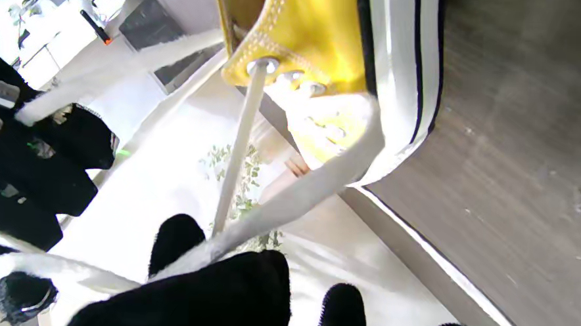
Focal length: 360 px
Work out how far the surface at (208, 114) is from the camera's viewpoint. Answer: 27.2 inches
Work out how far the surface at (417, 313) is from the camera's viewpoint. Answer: 17.1 inches
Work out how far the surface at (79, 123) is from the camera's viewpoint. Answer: 5.7 inches
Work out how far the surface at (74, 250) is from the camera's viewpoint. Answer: 24.3 inches
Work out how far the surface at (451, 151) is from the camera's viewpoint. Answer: 7.3 inches
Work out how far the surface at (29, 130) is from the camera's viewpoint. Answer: 5.1 inches
